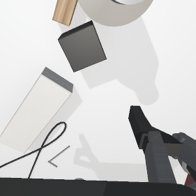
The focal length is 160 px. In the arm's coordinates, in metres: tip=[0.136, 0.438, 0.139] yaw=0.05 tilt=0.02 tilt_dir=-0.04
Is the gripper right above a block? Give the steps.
Block: pixel (65, 8)
Where the gripper would land: (72, 56)
Offset right in the image: about -0.007 m
Offset up in the image: about 0.066 m
Image right, in the arm's axes = (cos(yaw), sin(yaw)) = (cos(0.05), sin(0.05)) = (0.999, 0.050)
Image up, in the arm's axes = (-sin(yaw), cos(yaw)) = (-0.050, 0.999)
Move = offset right * image right + offset up * image up = -0.007 * (0.999, 0.050) + 0.066 * (-0.050, 0.999) = (-0.010, 0.066) m
Target = tip + move = (0.136, 0.438) + (-0.010, 0.066) = (0.126, 0.504) m
Distance to move = sqrt((-0.010)^2 + 0.066^2) = 0.067 m
Lined up (within 0.02 m)? 0.067 >= 0.02, so no
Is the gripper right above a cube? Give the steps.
Cube: pixel (82, 46)
Where the gripper would land: (72, 56)
Offset right in the image: about 0.015 m
Offset up in the image: about 0.026 m
Image right, in the arm's axes = (cos(yaw), sin(yaw)) = (cos(0.05), sin(0.05)) = (0.999, 0.050)
Image up, in the arm's axes = (-sin(yaw), cos(yaw)) = (-0.050, 0.999)
Move = offset right * image right + offset up * image up = 0.015 * (0.999, 0.050) + 0.026 * (-0.050, 0.999) = (0.014, 0.027) m
Target = tip + move = (0.136, 0.438) + (0.014, 0.027) = (0.150, 0.465) m
Distance to move = sqrt(0.014^2 + 0.027^2) = 0.030 m
Lined up (within 0.02 m)? 0.030 >= 0.02, so no
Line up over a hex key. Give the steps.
Hex key: pixel (56, 155)
Where the gripper would land: (72, 56)
Offset right in the image: about -0.034 m
Offset up in the image: about -0.210 m
Image right, in the arm's axes = (cos(yaw), sin(yaw)) = (cos(0.05), sin(0.05)) = (0.999, 0.050)
Image up, in the arm's axes = (-sin(yaw), cos(yaw)) = (-0.050, 0.999)
Move = offset right * image right + offset up * image up = -0.034 * (0.999, 0.050) + (-0.210) * (-0.050, 0.999) = (-0.023, -0.211) m
Target = tip + move = (0.136, 0.438) + (-0.023, -0.211) = (0.113, 0.227) m
Distance to move = sqrt((-0.023)^2 + (-0.211)^2) = 0.212 m
Lined up before the move (within 0.02 m)? 0.212 >= 0.02, so no
